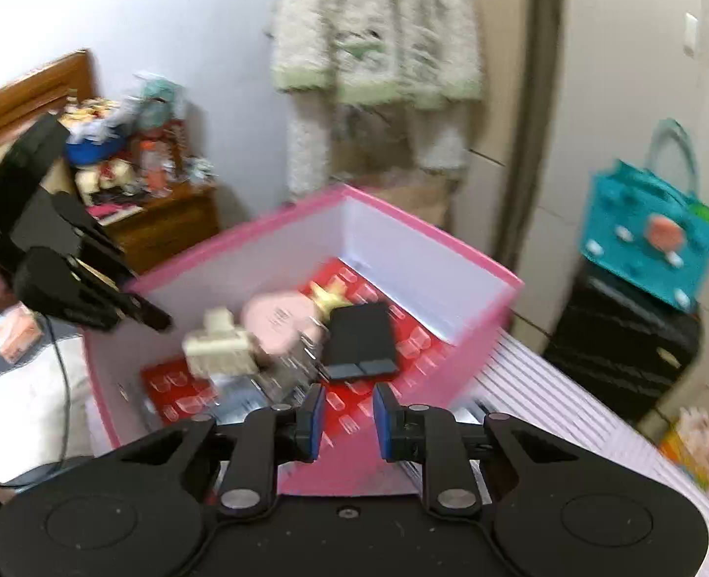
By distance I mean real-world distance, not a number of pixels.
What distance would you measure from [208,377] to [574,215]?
3.069ft

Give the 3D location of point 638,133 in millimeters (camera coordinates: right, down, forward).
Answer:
(651, -369, 599)

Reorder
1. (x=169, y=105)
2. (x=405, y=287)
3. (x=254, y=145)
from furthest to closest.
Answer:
1. (x=254, y=145)
2. (x=169, y=105)
3. (x=405, y=287)

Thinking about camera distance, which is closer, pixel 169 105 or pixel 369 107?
pixel 169 105

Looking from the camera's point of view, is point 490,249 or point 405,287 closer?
point 405,287

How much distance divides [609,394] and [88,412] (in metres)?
0.997

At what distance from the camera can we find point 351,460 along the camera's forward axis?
0.197 m

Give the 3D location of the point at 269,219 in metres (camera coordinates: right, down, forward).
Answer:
(-0.079, -0.065, 0.336)

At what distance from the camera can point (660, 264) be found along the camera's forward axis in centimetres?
55.8

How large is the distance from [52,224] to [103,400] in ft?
0.439

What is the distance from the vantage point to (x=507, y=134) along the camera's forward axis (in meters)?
1.004

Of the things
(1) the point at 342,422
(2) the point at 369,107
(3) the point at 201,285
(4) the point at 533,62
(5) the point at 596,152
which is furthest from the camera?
(2) the point at 369,107

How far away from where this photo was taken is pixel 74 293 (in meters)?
0.188

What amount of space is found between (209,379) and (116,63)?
1.295m

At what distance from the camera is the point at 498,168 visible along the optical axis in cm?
109.1

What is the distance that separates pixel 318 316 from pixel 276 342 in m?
0.048

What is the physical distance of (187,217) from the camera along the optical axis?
3.437 ft

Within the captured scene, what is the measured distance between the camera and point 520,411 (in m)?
0.301

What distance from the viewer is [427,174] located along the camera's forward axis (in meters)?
1.123

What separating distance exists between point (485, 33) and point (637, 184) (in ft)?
2.134

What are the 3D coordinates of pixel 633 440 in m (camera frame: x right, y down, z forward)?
(0.280, 0.145, 0.263)

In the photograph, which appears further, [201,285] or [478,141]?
[478,141]

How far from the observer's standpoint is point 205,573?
37 mm
